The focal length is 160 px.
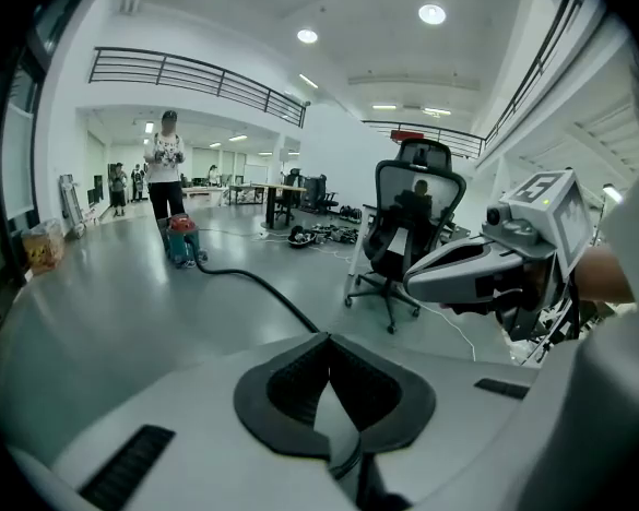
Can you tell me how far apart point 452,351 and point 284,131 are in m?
6.50

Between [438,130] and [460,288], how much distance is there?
6956 millimetres

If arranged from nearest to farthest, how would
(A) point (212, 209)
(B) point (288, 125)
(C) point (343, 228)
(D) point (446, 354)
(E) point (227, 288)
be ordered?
(D) point (446, 354) < (E) point (227, 288) < (C) point (343, 228) < (A) point (212, 209) < (B) point (288, 125)

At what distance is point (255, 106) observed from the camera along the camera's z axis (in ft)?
12.12

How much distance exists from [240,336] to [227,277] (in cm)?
68.6

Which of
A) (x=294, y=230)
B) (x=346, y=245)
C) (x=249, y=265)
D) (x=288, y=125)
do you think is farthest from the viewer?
(x=288, y=125)

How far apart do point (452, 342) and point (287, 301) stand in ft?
4.40

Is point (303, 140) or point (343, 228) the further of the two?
point (303, 140)

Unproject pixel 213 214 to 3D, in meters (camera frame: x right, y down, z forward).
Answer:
(-2.414, -0.923, 3.368)

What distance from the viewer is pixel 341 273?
1797 millimetres

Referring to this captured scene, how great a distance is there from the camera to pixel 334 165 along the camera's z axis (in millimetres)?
4646

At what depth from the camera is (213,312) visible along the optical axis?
1.01m

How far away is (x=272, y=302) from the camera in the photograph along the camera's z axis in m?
1.22

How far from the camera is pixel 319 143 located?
4.70 m

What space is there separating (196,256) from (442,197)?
6.069ft

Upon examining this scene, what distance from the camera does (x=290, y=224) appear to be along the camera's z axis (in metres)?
3.37

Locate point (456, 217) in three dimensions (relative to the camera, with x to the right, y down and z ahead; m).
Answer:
(5.094, -1.406, 5.015)

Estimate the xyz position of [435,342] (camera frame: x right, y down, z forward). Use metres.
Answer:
(0.859, 0.657, 0.999)

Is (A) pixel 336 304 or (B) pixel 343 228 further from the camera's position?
(B) pixel 343 228

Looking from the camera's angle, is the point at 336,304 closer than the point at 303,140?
Yes

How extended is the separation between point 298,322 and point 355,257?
0.93 metres

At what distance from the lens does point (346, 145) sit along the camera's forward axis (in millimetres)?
4294

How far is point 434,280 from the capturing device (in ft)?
0.40
